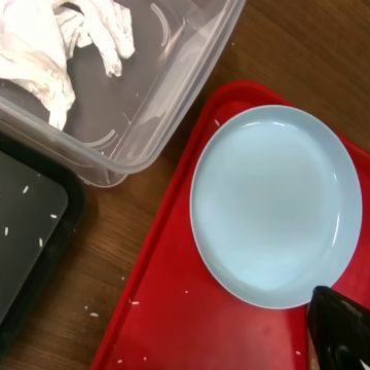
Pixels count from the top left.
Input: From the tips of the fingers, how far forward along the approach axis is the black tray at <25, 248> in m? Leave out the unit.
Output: 0.139
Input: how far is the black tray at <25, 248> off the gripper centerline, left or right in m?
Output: 0.096 to the left
